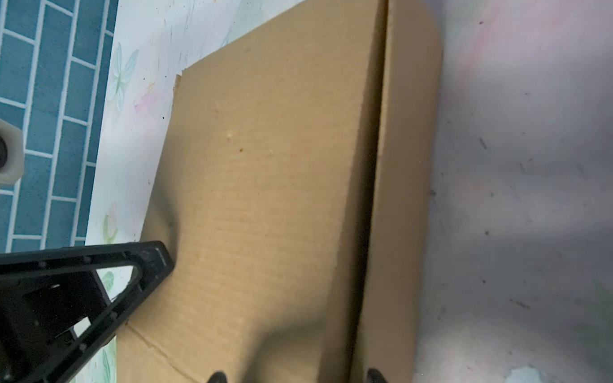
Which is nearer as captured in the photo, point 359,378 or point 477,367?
point 359,378

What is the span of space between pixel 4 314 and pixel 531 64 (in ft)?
0.747

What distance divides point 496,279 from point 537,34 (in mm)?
91

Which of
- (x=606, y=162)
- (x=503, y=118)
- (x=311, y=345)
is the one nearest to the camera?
(x=311, y=345)

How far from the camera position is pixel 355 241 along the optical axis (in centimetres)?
9.5

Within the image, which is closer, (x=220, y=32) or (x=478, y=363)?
(x=478, y=363)

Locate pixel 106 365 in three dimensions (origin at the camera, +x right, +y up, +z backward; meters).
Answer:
(-0.255, -0.208, -0.359)

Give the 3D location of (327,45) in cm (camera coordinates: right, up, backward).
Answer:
(0.7, 5.0, -11.7)

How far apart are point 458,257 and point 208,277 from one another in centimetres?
10.6

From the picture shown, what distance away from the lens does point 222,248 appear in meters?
0.122

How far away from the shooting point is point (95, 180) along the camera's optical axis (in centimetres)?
47.8

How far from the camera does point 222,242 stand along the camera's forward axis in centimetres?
12.3

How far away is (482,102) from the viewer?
0.444 ft

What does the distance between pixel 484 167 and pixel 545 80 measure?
3.6cm

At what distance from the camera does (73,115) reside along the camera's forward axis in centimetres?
50.7

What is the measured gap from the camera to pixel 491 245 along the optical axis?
4.90 inches

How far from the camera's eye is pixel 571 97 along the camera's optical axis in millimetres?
117

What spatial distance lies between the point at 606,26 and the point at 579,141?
0.123ft

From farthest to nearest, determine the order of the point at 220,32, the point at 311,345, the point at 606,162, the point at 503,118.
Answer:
1. the point at 220,32
2. the point at 503,118
3. the point at 606,162
4. the point at 311,345

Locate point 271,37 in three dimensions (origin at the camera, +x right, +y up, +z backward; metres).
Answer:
(-0.016, 0.065, -0.143)

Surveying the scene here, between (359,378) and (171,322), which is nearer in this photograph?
(359,378)

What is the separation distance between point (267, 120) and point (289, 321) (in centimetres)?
7.4

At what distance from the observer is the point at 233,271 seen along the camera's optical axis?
4.47 inches
